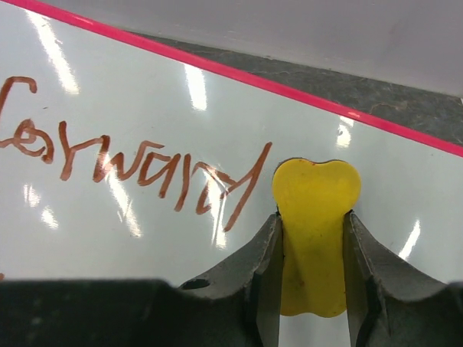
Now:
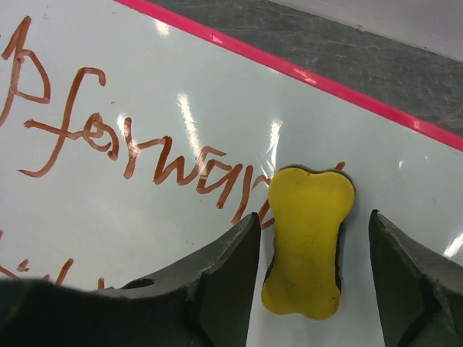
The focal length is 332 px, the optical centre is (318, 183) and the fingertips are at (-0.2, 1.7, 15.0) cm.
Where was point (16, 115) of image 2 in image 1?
out of view
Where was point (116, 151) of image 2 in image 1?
[51, 154]
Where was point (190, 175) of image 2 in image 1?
[130, 169]
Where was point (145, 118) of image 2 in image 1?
[80, 120]
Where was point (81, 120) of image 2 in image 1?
[11, 127]
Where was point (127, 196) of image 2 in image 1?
[65, 197]
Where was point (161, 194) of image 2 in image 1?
[101, 191]
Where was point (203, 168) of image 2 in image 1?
[142, 161]
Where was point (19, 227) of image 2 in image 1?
out of view
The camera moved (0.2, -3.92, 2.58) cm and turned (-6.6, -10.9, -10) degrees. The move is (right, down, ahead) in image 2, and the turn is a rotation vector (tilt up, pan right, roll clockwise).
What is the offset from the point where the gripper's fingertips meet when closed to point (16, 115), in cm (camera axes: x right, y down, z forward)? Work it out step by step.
Match in image 1: out of view, so can't triangulate
Depth ≈ 16.0 cm
Right of the camera = (x − centre x) × depth ÷ focal length = (16 − 318) × 16.0 ÷ 332 = -14.6 cm
Down from the camera = (y − centre y) × depth ÷ focal length = (115 − 183) × 16.0 ÷ 332 = -3.3 cm
Offset = (right, down, depth) − fingertips = (-14.6, -3.3, 16.0) − (-0.2, 1.7, 15.0) = (-14.4, -5.0, 1.0) cm
Between the fingers? no
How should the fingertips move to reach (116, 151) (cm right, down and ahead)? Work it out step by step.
Match in image 1: (51, 154)
Lens distortion: small
Corrected for the turn = (51, 154) rotated by (6.6, 10.9, 10) degrees = (148, 84)
Disparity in y = 84 − 151 = -67 px
Pixels from centre = 84 − 183 = -99 px
Depth = (focal length × move down − pixels from centre × move ahead) ÷ disparity = (332 × (-3.92) − (-99) × 2.58) ÷ (-67) = (-1301.44 − (-255.42)) ÷ (-67) = -1046.02 ÷ (-67) = 15.6 cm
Right of the camera = (x − centre x) × depth ÷ focal length = (116 − 318) × 15.6 ÷ 332 = -9.5 cm
Down from the camera = (y − centre y) × depth ÷ focal length = (151 − 183) × 15.6 ÷ 332 = -1.5 cm
Offset = (right, down, depth) − fingertips = (-9.5, -1.5, 15.6) − (-0.2, 1.7, 15.0) = (-9.3, -3.2, 0.6) cm
Between the fingers? no
